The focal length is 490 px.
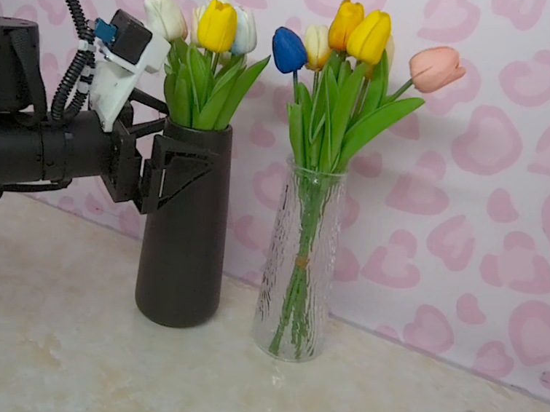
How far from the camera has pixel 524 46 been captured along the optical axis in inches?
19.94

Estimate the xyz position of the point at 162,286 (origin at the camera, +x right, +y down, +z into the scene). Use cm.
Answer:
(-12.4, 8.0, 54.0)

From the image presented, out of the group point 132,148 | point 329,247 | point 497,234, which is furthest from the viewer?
point 497,234

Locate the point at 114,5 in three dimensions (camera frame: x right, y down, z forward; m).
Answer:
(-0.232, -0.271, 0.680)

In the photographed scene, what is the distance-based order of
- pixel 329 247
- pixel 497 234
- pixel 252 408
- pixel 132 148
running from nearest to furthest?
pixel 132 148, pixel 252 408, pixel 329 247, pixel 497 234

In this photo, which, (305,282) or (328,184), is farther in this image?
(305,282)

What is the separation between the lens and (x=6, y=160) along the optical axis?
375 millimetres

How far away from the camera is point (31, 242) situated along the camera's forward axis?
664mm

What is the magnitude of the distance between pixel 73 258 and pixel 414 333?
44.9 cm

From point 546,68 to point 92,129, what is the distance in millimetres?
455

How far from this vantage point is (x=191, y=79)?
0.475m

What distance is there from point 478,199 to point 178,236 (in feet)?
1.109

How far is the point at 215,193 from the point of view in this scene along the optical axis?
51.5cm

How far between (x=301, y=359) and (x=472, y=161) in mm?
281

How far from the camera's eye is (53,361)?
479 mm

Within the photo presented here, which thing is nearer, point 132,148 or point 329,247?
point 132,148

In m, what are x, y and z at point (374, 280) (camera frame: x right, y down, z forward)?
(0.126, 0.087, 0.634)

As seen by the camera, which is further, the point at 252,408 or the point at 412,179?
the point at 412,179

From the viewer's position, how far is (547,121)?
51.6 centimetres

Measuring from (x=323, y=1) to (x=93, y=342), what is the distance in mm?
441

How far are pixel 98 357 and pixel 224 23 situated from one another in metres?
0.327

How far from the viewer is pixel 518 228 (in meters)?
0.555

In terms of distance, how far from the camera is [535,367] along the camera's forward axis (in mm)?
586
